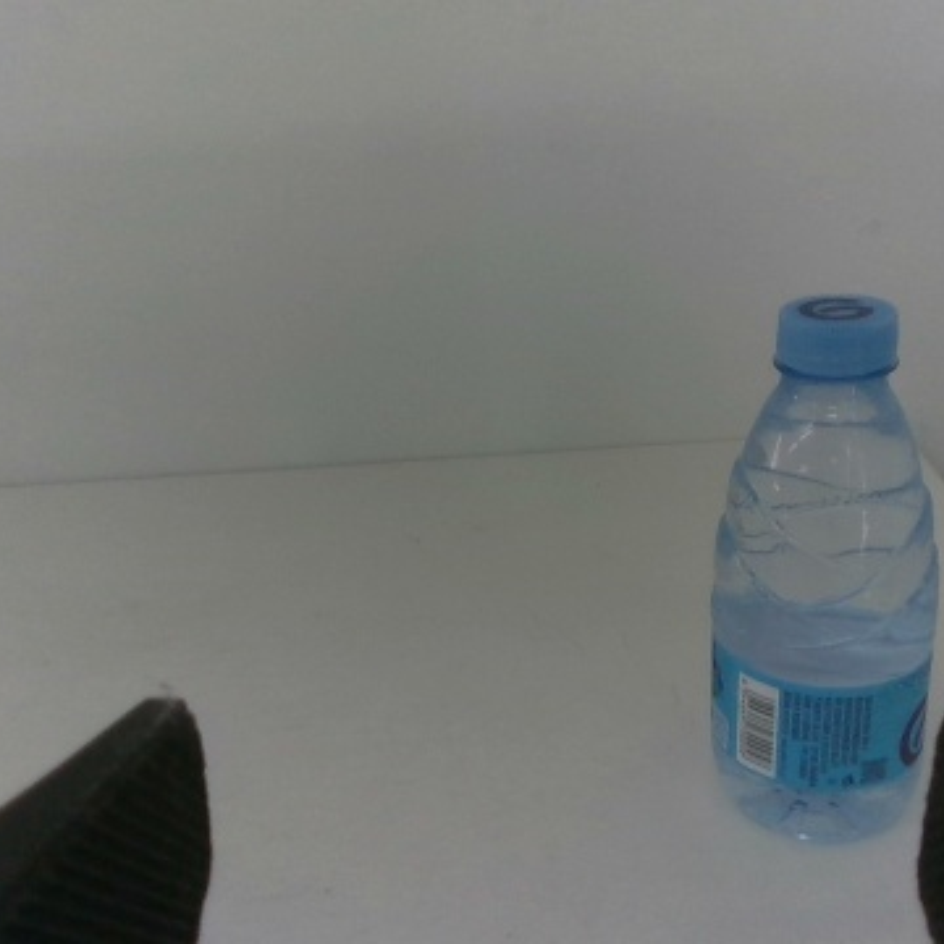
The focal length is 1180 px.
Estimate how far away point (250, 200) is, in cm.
59.6
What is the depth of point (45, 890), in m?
0.083
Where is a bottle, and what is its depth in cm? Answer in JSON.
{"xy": [827, 567], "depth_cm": 33.5}
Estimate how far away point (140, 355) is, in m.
0.629
